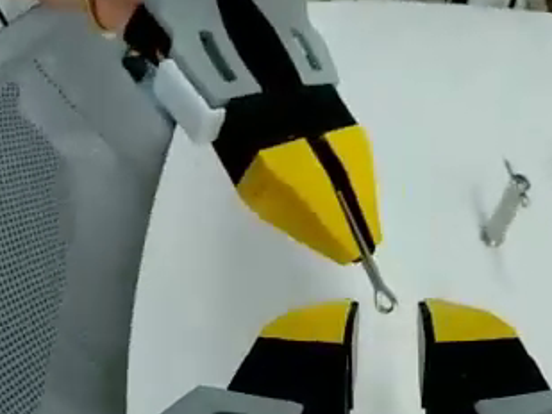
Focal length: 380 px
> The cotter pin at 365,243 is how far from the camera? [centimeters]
12.6 cm
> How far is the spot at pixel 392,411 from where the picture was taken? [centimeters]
18.3 cm
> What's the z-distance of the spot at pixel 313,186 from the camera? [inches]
4.8 in
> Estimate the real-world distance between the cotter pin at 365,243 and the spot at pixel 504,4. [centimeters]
220.9 cm
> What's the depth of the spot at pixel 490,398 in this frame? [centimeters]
6.1 cm
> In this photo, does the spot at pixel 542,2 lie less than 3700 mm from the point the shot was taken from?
yes
